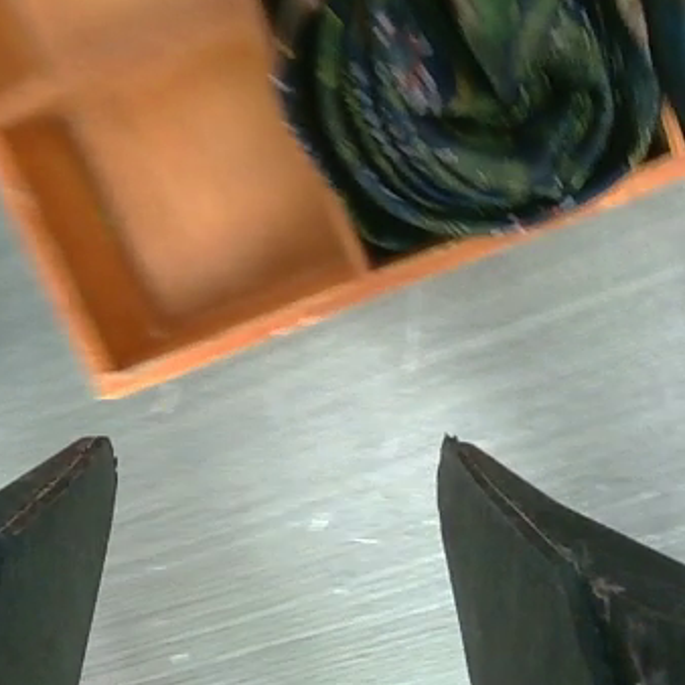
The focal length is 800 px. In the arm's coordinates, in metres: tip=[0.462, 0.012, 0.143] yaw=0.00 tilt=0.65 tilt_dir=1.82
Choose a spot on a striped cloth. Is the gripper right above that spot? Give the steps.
Striped cloth: pixel (465, 78)
Spot straight below the gripper: (349, 322)
Offset right in the picture ≈ 0.033 m
Offset up in the picture ≈ 0.072 m
Picture right, in the arm's axes = (cos(yaw), sin(yaw)) = (cos(0.00), sin(0.00)) = (1.000, 0.000)
Picture up, in the arm's axes = (-sin(yaw), cos(yaw)) = (0.000, 1.000)
Move = offset right · picture right + offset up · picture up = 0.033 · (1.000, 0.000) + 0.072 · (0.000, 1.000) = (0.033, 0.072) m
New position = tip + move = (0.462, 0.012) + (0.033, 0.072) = (0.495, 0.084) m
Distance to move = √(0.033² + 0.072²) = 0.079 m
Lined up (within 0.02 m)? 0.079 ≥ 0.02, so no
